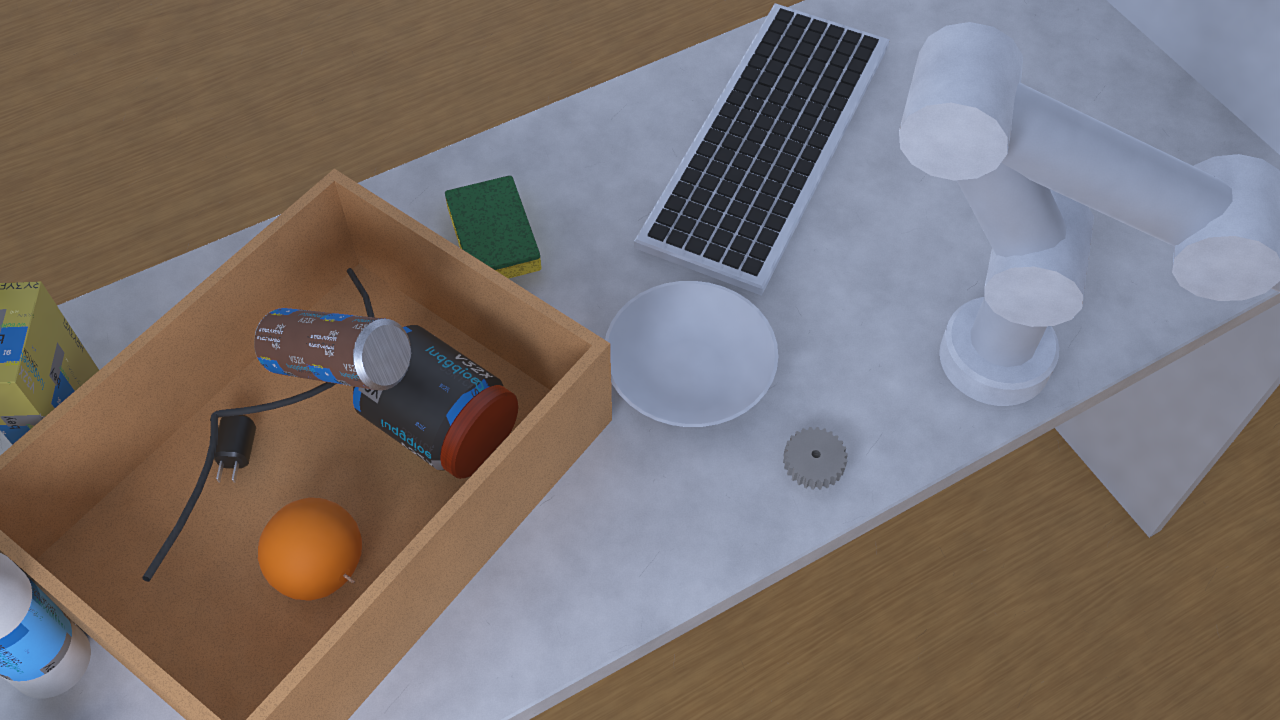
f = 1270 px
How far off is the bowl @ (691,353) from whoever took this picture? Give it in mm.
1135
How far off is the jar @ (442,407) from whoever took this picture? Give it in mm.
980
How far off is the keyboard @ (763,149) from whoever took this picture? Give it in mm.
1249
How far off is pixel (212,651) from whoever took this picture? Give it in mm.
984
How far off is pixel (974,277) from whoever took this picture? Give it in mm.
1187
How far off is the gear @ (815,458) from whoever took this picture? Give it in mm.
1067
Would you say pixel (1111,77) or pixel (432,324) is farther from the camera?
pixel (1111,77)
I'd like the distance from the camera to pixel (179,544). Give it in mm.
1033
